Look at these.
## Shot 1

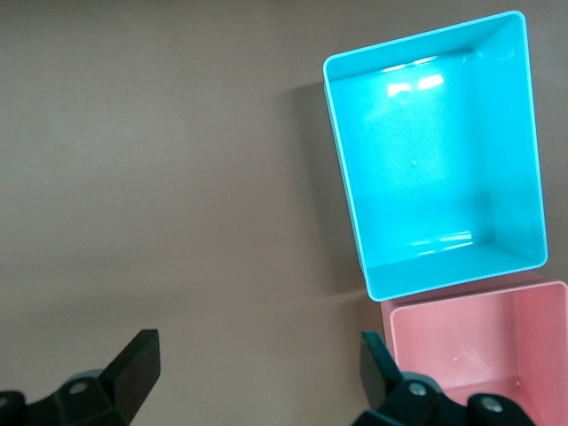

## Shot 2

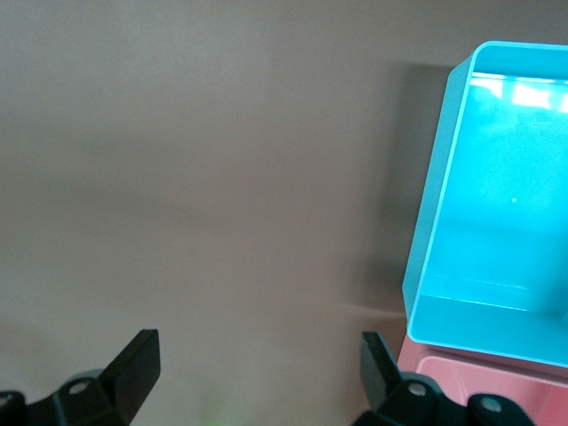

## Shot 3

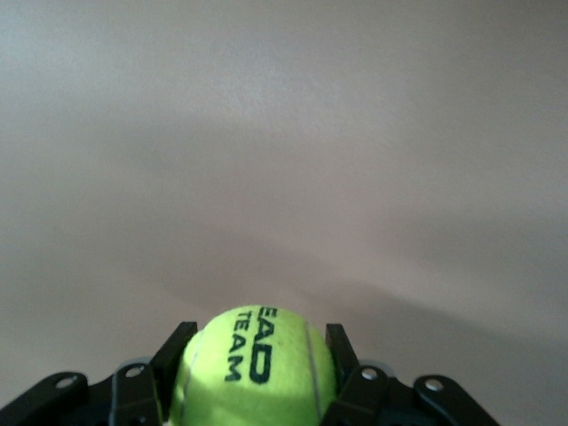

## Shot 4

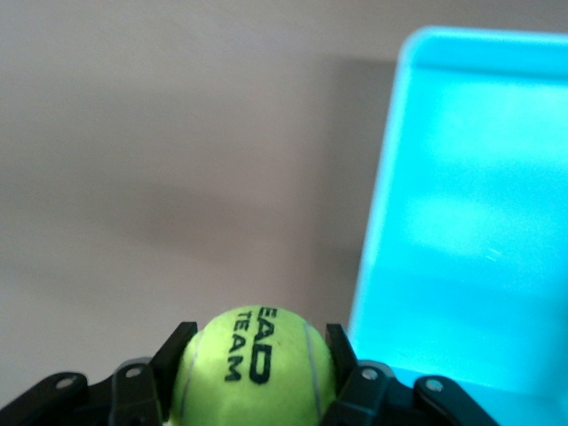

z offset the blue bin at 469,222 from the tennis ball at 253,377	19.5 cm
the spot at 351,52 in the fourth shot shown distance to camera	27.1 cm
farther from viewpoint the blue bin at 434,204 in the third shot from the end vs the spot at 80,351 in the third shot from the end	The spot at 80,351 in the third shot from the end
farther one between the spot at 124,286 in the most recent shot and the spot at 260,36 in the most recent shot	The spot at 124,286 in the most recent shot
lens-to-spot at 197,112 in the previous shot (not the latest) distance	24.2 cm
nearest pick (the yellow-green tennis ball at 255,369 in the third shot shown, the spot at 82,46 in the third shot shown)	The yellow-green tennis ball at 255,369 in the third shot shown
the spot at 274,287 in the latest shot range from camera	36.2 cm
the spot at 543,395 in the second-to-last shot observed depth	19.4 cm
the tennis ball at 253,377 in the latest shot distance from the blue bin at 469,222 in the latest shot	26.4 cm
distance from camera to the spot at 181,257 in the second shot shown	52.0 cm
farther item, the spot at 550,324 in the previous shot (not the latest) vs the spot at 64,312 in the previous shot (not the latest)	The spot at 64,312 in the previous shot (not the latest)
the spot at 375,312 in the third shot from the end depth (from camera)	50.2 cm
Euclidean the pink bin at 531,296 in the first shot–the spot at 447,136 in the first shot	27.7 cm
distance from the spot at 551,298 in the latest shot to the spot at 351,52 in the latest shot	28.3 cm
